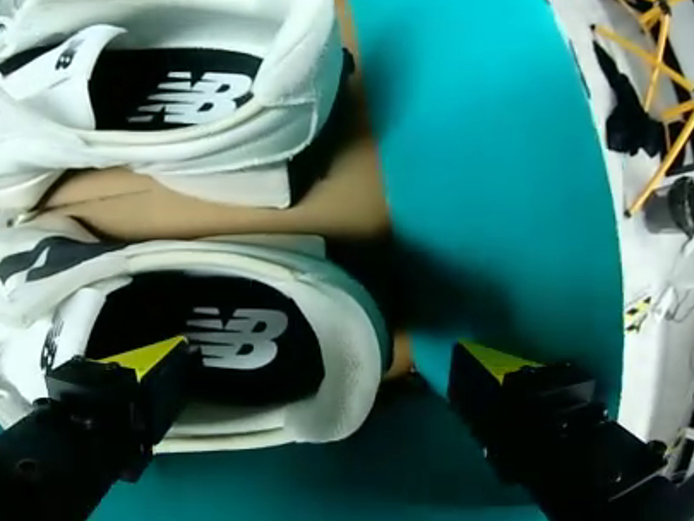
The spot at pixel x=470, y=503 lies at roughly ten centimetres from the camera.
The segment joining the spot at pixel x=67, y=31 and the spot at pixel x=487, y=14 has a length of sixteen centimetres.
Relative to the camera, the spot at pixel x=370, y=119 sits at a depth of twenty-one centimetres.
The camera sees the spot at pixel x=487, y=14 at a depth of nine centimetres.
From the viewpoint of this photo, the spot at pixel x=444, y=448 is thirteen centimetres away.
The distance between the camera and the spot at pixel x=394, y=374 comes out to twenty-one centimetres.
